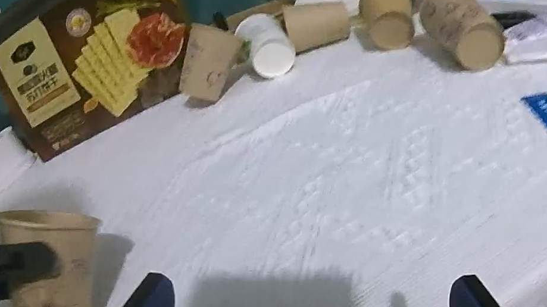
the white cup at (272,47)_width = 5 centimetres.
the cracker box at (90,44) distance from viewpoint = 44 centimetres.
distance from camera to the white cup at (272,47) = 43 centimetres.
